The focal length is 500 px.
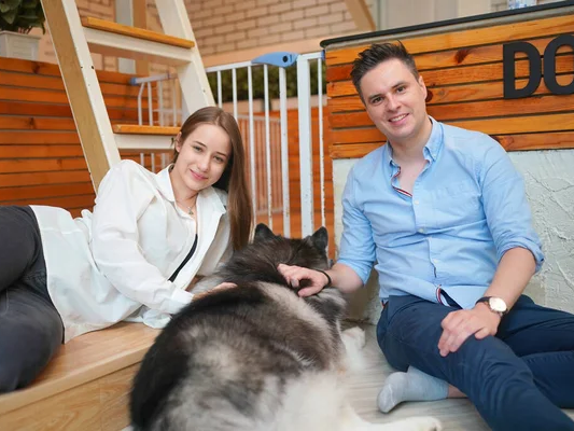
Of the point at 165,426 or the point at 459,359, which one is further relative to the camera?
the point at 459,359

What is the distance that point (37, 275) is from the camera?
1.68 m

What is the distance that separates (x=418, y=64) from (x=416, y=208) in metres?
0.72

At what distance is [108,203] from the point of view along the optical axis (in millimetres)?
1784

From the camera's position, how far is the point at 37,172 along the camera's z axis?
135 inches

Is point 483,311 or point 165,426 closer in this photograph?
point 165,426

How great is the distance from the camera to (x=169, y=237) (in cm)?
195

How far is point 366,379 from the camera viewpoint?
6.21 feet

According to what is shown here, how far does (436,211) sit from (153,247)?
105 cm

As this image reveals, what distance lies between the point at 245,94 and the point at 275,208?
5.76ft

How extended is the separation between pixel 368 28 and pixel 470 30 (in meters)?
2.68

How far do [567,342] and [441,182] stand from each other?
65cm

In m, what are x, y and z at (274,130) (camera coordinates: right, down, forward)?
(-0.15, -0.98, 5.87)

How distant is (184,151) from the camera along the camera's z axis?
78.5 inches

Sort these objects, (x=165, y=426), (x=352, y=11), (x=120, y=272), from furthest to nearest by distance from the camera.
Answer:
(x=352, y=11) > (x=120, y=272) > (x=165, y=426)

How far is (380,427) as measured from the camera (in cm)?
144

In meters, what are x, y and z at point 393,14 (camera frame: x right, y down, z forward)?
(1.18, -2.23, 5.60)

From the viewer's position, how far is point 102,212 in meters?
1.77

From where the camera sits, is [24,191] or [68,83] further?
[24,191]

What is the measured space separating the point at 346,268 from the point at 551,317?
731 mm

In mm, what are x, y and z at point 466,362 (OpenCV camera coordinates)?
(495, 405, 1396)

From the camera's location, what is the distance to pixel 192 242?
2017 mm

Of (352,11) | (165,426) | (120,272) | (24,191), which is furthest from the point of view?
(352,11)
